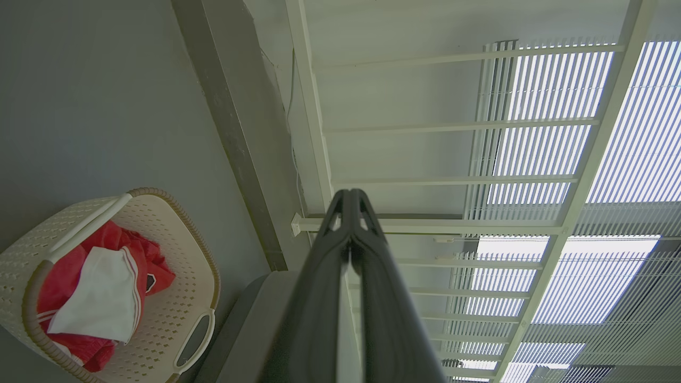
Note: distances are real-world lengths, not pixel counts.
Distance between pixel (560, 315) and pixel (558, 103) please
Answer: 110.0 cm
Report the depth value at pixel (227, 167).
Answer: 75.6 cm
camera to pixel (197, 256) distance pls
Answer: 47.7 cm
